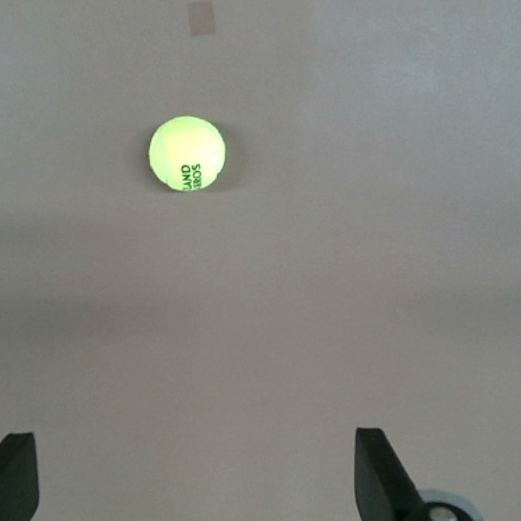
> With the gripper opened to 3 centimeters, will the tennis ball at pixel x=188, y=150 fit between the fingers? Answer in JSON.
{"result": false}
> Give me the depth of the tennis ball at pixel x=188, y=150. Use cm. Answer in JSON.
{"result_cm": 46.6}
